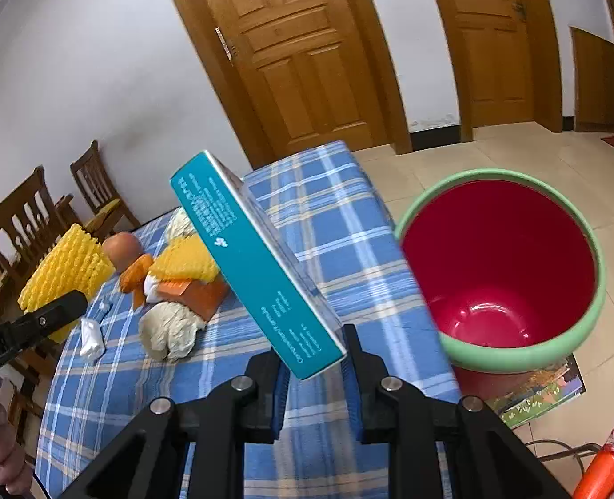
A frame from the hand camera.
Can you tell how far pixel [149, 322] is from the camera? around 20.7 centimeters
When you look at this picture and think about how far things are from the camera, which would you say is nearer, pixel [395, 132] or pixel [316, 483]? pixel [316, 483]
Please estimate how far pixel [149, 322] lies from pixel [352, 62]. around 172.2 centimeters
Report the depth value at pixel [448, 376]. around 13.7 centimeters
the depth at pixel [298, 88]? around 150.4 centimeters
Is it the case that pixel [197, 238] lies farther from the camera than pixel [352, 62]? Yes or no? no
What distance separates pixel [298, 88] from pixel [316, 483]? around 180.6 centimeters
